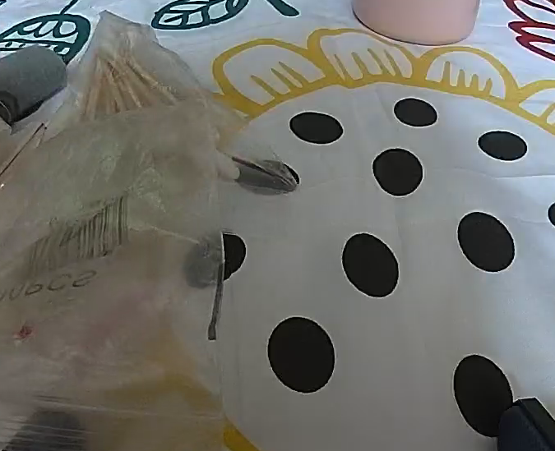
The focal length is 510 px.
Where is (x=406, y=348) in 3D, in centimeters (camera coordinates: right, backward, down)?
(3.2, -12.0, 3.0)

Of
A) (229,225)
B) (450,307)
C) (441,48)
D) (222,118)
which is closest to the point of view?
(450,307)

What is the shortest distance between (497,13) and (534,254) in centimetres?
17.9

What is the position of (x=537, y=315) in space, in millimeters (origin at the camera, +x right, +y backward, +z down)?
(71, -123, 24)

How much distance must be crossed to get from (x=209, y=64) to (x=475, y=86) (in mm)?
114

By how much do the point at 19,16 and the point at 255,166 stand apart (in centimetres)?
22.3

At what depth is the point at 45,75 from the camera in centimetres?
19.6

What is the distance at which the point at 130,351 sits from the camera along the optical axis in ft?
0.293

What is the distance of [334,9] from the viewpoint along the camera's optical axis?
24.7 centimetres

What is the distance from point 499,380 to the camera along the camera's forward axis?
4.41 inches

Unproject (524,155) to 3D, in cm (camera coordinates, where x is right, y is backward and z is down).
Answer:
(8.9, -16.7, -2.6)

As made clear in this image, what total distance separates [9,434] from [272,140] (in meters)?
0.125

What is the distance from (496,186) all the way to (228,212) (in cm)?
8.7

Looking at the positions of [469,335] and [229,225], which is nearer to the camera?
[469,335]

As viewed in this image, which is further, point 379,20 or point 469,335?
point 379,20

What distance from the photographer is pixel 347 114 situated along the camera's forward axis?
0.182 metres

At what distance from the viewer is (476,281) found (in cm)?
13.2

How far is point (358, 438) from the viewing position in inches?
4.15

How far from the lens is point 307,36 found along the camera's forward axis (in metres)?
0.224

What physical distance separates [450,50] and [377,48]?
36 millimetres

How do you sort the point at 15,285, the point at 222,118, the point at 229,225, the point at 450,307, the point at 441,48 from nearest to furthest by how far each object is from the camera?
1. the point at 15,285
2. the point at 450,307
3. the point at 229,225
4. the point at 222,118
5. the point at 441,48

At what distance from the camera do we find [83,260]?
108 millimetres

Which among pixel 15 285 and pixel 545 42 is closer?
pixel 15 285
